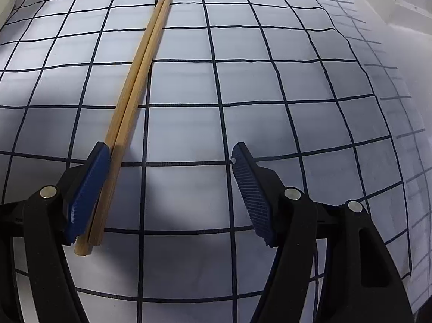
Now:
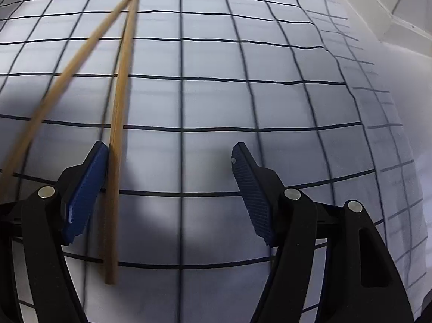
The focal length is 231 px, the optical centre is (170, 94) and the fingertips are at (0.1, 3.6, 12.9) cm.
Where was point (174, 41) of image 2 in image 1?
[201, 29]
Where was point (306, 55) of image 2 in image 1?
[320, 37]
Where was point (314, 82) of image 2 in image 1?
[330, 60]
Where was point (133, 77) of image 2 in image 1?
[168, 62]
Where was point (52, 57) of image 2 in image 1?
[87, 49]
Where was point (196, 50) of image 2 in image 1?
[221, 36]
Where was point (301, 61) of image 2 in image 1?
[316, 42]
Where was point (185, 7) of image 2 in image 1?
out of view
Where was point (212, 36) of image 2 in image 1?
[235, 23]
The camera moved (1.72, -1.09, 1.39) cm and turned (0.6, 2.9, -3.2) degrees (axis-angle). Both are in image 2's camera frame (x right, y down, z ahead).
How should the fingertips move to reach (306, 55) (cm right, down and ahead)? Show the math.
Match in image 1: (320, 37)
Lens distortion: too large to triangulate
Depth by eye ≈ 17.2 cm
Right of the camera ≈ 11.8 cm
Down from the camera ≈ -3.4 cm
Offset = (right, down, depth) - fingertips = (11.8, -3.4, 17.2) - (0.1, 3.6, 12.9) = (11.7, -7.0, 4.3) cm
Between the fingers? no
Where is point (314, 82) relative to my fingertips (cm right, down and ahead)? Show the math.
Match in image 1: (330, 60)
Lens distortion: too large to triangulate
Depth by eye ≈ 15.5 cm
Right of the camera ≈ 11.3 cm
Down from the camera ≈ -0.9 cm
Offset = (right, down, depth) - fingertips = (11.3, -0.9, 15.5) - (0.1, 3.6, 12.9) = (11.2, -4.5, 2.6) cm
Between the fingers? no
